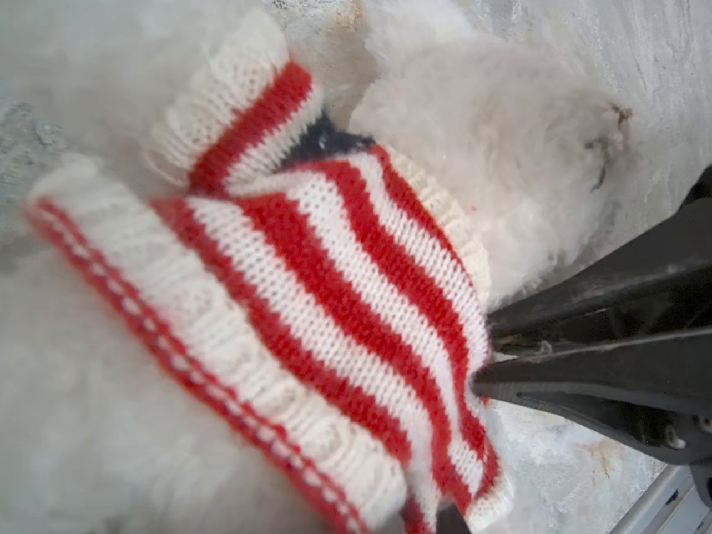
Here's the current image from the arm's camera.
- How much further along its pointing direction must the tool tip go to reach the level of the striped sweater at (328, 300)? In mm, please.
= 13
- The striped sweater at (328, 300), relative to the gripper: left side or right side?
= left
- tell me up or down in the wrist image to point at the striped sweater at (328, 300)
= up
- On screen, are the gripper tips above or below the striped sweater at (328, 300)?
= below
